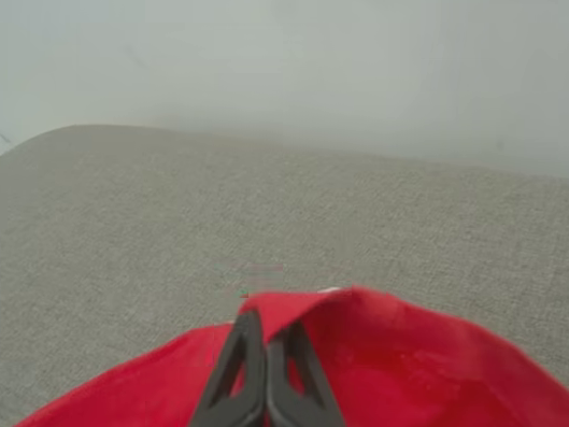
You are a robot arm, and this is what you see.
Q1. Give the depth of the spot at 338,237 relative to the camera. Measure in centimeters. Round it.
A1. 31 cm

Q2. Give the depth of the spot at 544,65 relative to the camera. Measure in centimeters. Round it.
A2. 42 cm

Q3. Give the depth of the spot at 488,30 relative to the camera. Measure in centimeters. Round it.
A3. 42 cm

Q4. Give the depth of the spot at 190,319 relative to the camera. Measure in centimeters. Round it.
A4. 27 cm

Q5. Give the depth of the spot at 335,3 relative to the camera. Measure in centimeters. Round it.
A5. 48 cm

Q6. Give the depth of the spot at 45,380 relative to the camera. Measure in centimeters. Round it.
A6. 26 cm

